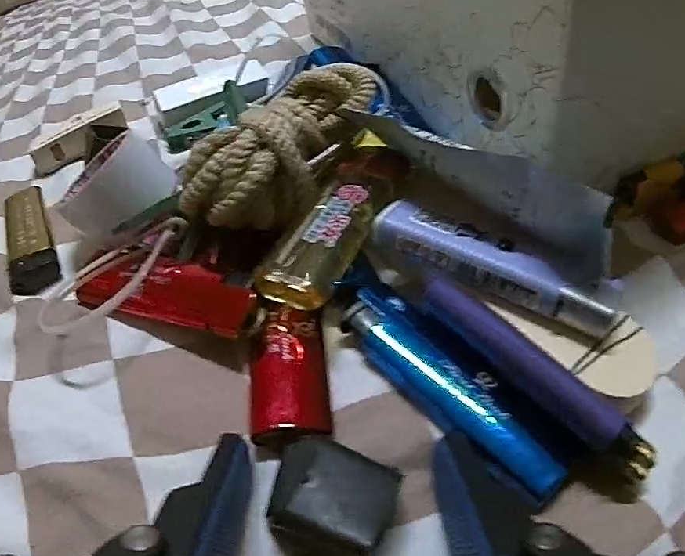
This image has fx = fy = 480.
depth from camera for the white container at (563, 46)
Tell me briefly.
The white container at (563, 46) sits about 11.8 cm away.
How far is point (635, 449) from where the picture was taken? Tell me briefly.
Its depth is about 9.8 cm.
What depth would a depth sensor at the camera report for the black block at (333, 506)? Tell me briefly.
I'd say 9.3 cm.
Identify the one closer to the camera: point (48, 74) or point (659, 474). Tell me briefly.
Looks like point (659, 474).
